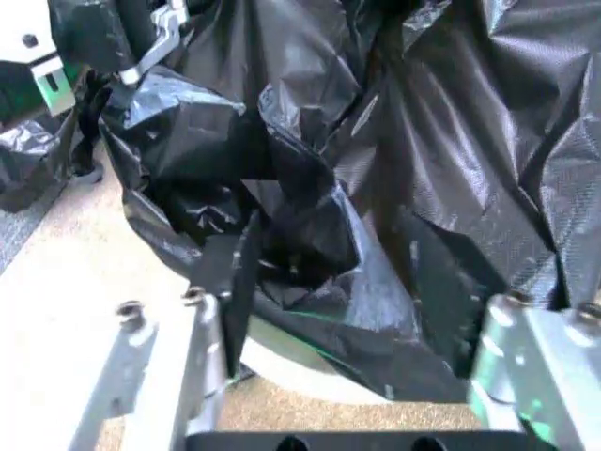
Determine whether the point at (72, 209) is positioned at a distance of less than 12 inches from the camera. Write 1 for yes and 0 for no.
0
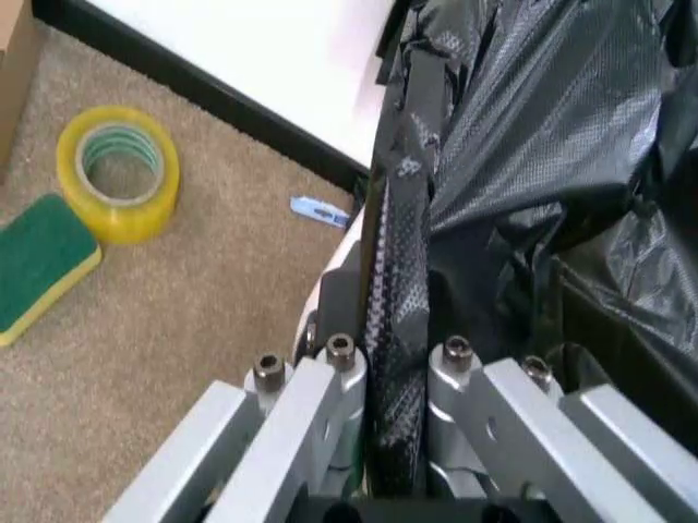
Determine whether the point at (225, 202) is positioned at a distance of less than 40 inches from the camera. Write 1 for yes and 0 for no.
1
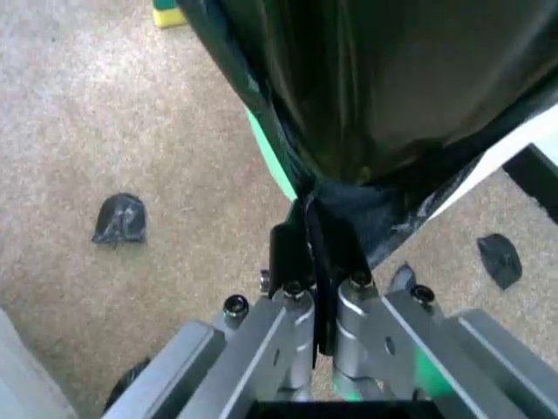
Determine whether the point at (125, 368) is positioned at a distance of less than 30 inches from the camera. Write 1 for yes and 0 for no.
1
